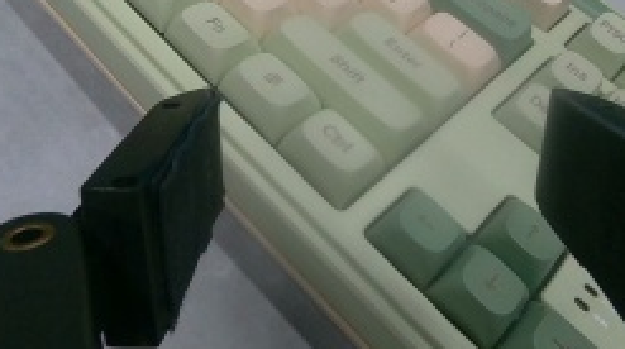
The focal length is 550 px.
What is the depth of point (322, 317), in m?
0.137
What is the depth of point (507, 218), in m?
0.132
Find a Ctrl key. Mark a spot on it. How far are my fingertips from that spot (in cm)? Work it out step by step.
Where the fingertips would meet: pixel (381, 143), depth ≈ 11.2 cm
Ctrl key: pixel (325, 147), depth ≈ 13.4 cm
Ahead = object depth - fingertip depth = 13.4 - 11.2 = 2.2 cm
Right of the fingertips ≈ -1.2 cm
Down from the fingertips ≈ 0.2 cm
Total distance = sqrt(ahead^2 + right^2 + down^2) = sqrt(2.2^2 + (-1.2)^2 + 0.2^2) = 2.5 cm
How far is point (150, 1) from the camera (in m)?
0.153
